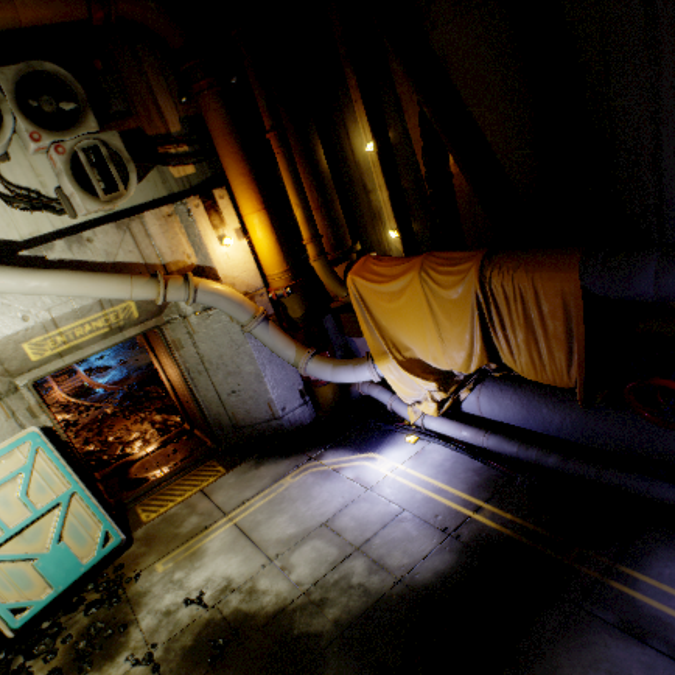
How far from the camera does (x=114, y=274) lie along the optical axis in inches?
269

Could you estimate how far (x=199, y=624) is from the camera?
516 cm

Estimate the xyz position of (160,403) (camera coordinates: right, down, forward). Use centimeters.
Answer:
(-410, 159, 1188)

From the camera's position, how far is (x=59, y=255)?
6770 mm

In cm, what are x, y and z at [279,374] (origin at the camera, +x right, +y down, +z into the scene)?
(-95, 64, 842)

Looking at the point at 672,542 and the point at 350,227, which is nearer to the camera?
the point at 672,542

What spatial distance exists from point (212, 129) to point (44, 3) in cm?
214

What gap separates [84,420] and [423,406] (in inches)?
362

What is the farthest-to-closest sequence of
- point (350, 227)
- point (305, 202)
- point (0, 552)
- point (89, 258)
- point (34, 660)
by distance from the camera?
point (350, 227) > point (305, 202) > point (89, 258) > point (0, 552) > point (34, 660)

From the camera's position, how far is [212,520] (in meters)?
6.95

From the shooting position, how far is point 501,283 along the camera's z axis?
5.41 metres

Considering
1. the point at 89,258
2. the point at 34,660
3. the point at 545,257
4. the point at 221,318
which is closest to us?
the point at 545,257

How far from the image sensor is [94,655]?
5270 mm

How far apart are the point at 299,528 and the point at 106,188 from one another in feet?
16.4

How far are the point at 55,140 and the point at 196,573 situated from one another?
17.9 feet

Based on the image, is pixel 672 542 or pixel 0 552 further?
pixel 0 552

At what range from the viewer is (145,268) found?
24.0 feet

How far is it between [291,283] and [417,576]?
15.9ft

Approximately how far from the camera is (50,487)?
6.54 metres

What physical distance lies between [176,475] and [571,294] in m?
6.76

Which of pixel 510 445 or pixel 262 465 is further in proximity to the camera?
pixel 262 465

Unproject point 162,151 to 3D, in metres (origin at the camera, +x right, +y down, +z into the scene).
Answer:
(-2.47, -2.62, 7.63)

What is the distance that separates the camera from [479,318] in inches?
230
